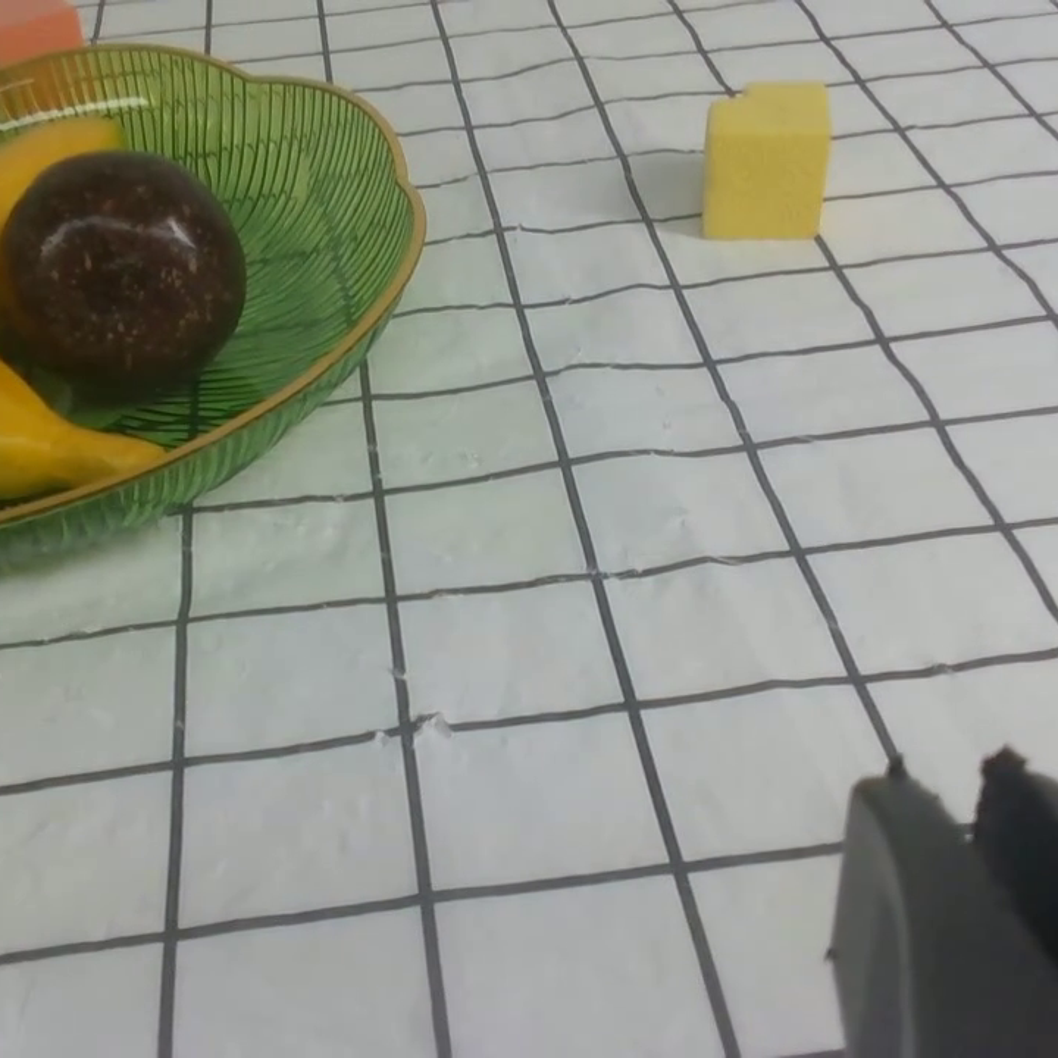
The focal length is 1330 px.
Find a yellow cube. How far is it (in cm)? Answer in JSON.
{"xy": [772, 134], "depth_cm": 38.7}
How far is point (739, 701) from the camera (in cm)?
27.7
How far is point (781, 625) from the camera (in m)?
0.29
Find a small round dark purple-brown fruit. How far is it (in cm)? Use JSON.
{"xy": [118, 244], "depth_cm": 33.1}
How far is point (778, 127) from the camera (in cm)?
38.9
